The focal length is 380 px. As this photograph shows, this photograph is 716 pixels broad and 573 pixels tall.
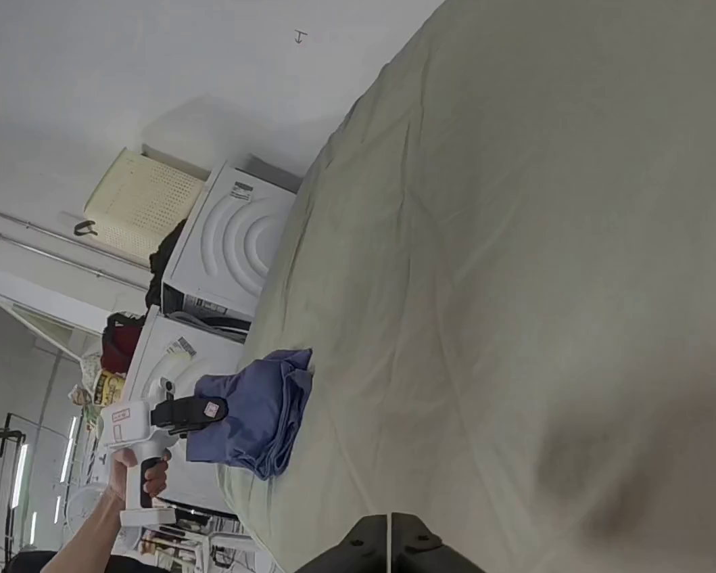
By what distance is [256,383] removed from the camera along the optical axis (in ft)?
1.576

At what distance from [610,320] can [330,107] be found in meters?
1.320

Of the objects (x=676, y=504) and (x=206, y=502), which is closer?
(x=676, y=504)

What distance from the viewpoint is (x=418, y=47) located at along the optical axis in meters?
0.675

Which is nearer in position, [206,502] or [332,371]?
[332,371]

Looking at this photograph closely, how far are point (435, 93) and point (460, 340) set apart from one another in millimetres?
355

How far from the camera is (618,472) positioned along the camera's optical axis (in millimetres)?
101

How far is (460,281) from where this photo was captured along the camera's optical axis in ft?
0.787

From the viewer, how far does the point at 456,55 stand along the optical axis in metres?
0.435

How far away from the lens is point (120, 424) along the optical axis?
1.541 ft

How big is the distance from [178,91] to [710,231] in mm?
1627

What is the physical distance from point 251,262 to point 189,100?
2.324 feet

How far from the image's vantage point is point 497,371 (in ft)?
0.588

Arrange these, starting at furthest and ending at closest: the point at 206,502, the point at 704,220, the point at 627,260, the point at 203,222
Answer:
1. the point at 203,222
2. the point at 206,502
3. the point at 627,260
4. the point at 704,220

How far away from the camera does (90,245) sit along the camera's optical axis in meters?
1.889

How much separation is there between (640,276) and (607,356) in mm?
35

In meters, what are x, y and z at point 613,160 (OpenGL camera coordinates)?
(0.122, 0.067, -0.157)

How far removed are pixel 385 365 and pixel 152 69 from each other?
150.6cm

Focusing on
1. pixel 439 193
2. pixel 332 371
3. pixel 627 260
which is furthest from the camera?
pixel 332 371

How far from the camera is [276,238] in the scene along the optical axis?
56.43 inches

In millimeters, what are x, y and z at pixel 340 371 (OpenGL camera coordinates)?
(-18, -82, -369)

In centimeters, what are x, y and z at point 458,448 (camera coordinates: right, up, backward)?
(5.2, -8.4, -18.3)
